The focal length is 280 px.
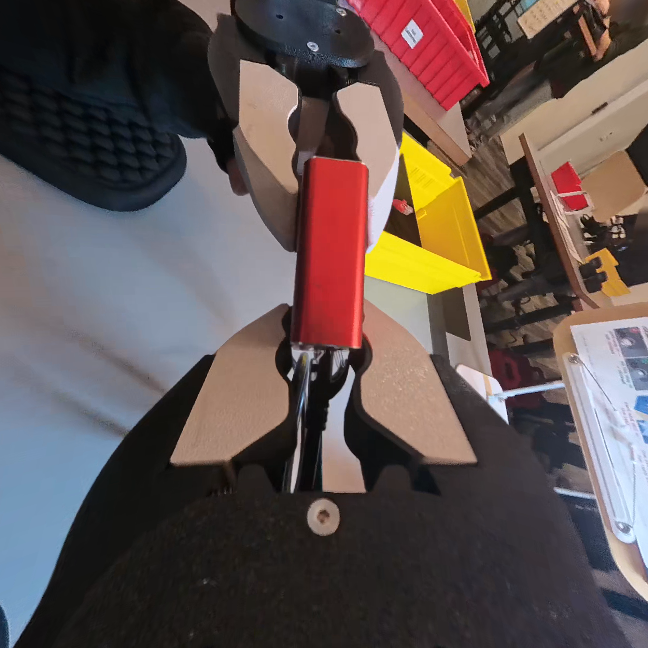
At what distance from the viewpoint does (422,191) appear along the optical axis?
52.3cm

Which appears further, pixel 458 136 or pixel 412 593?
pixel 458 136

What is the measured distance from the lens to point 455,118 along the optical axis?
0.785m

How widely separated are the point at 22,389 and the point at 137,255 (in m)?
0.128

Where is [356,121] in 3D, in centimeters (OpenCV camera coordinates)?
(1.5, -9.7, 13.1)

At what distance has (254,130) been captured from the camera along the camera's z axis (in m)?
0.115

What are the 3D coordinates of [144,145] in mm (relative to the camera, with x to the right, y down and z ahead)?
(-170, -169, 261)

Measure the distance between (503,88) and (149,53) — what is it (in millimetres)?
3815

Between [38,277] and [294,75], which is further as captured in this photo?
[38,277]

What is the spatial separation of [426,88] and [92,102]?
0.762m

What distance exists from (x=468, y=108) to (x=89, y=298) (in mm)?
3773

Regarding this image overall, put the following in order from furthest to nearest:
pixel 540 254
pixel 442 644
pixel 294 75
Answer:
pixel 540 254
pixel 294 75
pixel 442 644

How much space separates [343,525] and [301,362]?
2.41 inches

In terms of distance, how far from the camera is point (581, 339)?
1.262ft

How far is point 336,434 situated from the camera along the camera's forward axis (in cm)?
31.2

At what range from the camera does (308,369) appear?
107 mm

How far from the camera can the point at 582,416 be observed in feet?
1.165

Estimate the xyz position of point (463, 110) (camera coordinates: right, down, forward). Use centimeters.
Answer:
(144.0, -220.0, 284.1)

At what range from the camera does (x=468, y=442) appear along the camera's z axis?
0.066 m

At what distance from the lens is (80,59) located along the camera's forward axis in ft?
0.666

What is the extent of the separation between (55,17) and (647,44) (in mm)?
6306

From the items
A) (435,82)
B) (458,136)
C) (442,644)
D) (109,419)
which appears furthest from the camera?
(458,136)

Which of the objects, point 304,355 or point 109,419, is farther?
point 109,419
